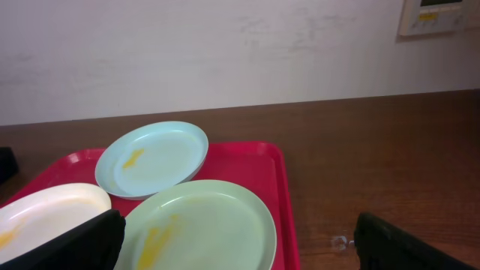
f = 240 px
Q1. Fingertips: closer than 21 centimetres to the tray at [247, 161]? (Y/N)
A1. N

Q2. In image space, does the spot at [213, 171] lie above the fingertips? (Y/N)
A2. Y

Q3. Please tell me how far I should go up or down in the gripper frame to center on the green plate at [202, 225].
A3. Down 15.5 centimetres

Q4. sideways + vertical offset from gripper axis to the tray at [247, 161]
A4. Right 1.5 centimetres; down 14.4 centimetres

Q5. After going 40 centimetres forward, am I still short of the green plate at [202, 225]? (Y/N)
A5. N

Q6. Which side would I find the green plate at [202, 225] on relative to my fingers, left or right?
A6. Left

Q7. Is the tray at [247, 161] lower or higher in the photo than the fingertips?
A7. Higher

